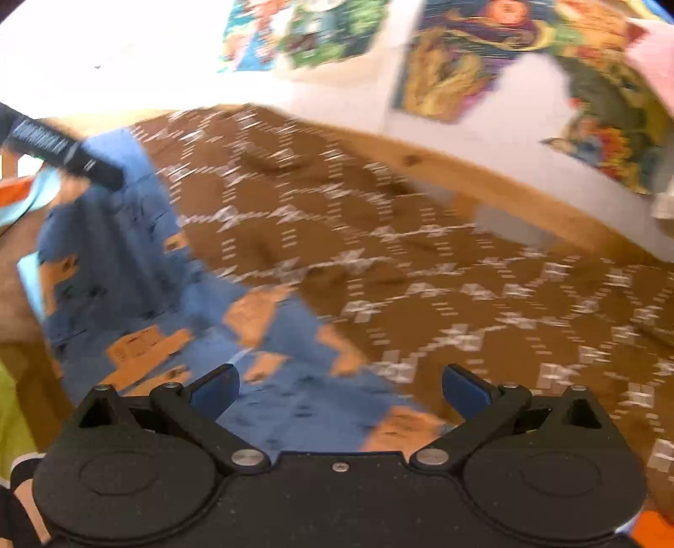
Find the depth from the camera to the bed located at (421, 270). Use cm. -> 38.9
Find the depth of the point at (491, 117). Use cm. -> 45.1
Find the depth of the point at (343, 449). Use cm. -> 19.6
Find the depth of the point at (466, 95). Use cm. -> 45.6
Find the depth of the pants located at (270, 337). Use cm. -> 26.5
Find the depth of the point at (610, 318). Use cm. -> 27.6
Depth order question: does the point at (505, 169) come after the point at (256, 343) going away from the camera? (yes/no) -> yes
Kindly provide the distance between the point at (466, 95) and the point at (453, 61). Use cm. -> 7.5
